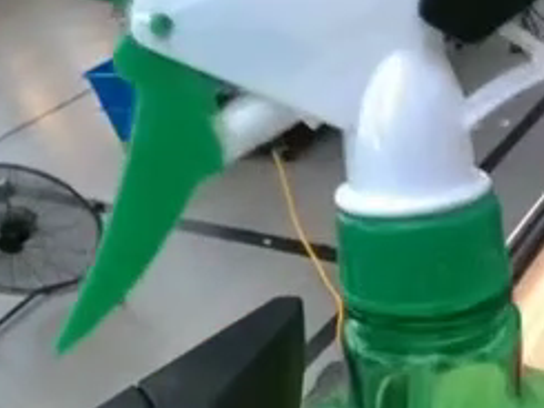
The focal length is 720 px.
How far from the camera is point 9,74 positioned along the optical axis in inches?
218.05

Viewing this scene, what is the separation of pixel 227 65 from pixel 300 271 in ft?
7.365

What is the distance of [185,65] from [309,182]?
2793 mm

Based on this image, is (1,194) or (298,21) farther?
(1,194)

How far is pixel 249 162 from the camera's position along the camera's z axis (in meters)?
3.277

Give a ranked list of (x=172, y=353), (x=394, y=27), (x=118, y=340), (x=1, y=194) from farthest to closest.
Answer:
(x=1, y=194) > (x=118, y=340) > (x=172, y=353) > (x=394, y=27)

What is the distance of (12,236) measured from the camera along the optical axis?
261.4cm

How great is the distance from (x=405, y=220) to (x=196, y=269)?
2522mm

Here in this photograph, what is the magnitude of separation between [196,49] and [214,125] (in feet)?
0.044

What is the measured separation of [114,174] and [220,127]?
139.13 inches

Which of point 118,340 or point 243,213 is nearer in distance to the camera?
point 118,340

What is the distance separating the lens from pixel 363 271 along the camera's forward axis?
11.7 cm

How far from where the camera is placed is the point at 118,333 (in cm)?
241.4

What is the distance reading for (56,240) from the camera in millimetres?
2652

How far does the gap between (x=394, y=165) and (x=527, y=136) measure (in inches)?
104.92

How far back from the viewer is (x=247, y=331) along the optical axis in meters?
0.095

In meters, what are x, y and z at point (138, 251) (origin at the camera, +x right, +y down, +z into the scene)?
(-0.022, 0.008, 0.126)

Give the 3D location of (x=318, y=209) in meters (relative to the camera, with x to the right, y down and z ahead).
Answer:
(0.181, 0.021, 2.687)

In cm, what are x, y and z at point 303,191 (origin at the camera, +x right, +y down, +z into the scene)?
(13.2, -4.8, 286.2)

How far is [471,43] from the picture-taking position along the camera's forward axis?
11.0 centimetres

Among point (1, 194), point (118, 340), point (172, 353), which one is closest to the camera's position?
point (172, 353)

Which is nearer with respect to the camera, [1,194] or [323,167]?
[1,194]

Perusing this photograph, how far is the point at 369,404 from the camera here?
12.3cm
